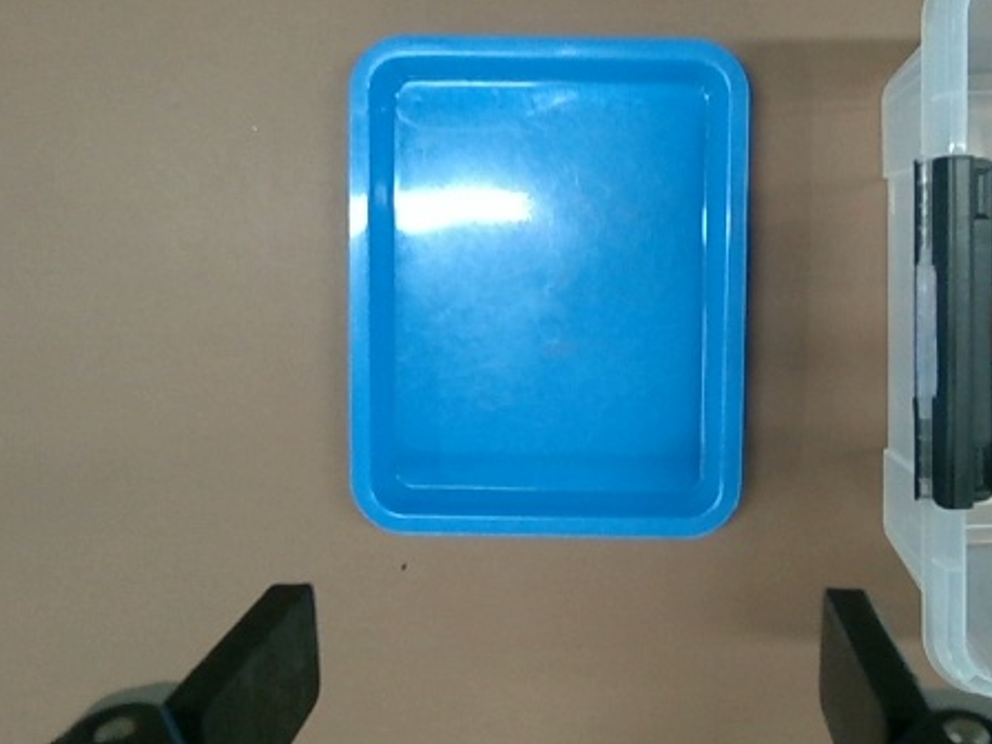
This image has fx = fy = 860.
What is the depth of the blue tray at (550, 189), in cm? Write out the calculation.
Actual size ~ 33.0 cm
Edges: (549, 40), (549, 532)
Size in the image = 532 - 40 = 492 px
Depth = focal length * actual size / size in the image = 860 * 33.0 / 492 = 57.7 cm
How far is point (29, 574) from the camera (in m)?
0.609
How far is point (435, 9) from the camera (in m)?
0.588
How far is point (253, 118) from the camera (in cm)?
59.1
